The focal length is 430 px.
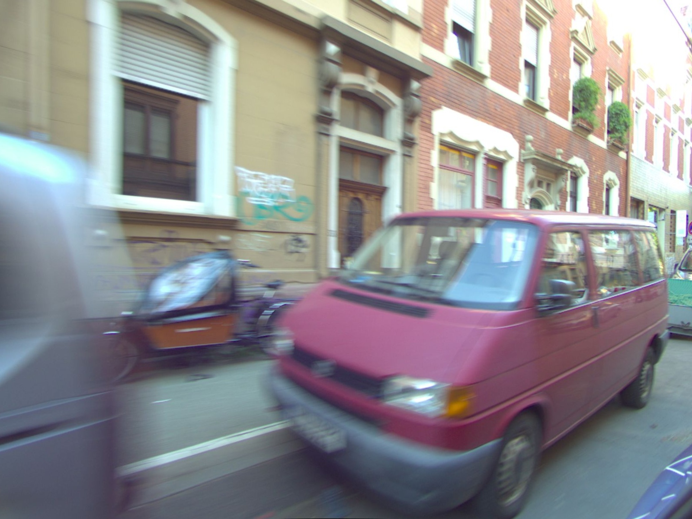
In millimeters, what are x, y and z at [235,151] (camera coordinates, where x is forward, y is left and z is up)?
(5494, 1436, 1340)

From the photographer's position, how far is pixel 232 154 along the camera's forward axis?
5492 mm

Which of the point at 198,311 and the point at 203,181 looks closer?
the point at 198,311

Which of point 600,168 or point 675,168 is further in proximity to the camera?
point 675,168

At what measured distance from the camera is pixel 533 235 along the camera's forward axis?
9.78 ft

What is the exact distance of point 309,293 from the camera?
3381 mm

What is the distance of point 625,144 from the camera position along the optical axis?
1542cm

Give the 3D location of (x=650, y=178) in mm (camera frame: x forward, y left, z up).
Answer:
(18296, -12695, 3255)

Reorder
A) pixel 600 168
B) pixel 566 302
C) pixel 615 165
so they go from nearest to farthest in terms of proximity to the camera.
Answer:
1. pixel 566 302
2. pixel 600 168
3. pixel 615 165

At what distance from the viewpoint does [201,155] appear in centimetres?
542

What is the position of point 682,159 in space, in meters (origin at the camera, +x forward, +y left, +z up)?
(22.17, -16.98, 4.89)

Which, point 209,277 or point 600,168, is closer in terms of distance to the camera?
point 209,277

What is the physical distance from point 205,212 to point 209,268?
2.21ft

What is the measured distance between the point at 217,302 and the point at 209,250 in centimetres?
81

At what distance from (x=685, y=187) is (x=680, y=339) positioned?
1874 centimetres

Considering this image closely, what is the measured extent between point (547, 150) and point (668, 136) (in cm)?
1412

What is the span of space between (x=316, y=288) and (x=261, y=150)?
3022 millimetres

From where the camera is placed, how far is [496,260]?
402 cm

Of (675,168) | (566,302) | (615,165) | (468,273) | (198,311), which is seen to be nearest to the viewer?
(566,302)

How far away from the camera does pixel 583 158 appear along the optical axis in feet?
44.0

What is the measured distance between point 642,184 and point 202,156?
18.4 metres

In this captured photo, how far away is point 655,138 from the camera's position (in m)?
18.8

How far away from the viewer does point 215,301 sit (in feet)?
16.8
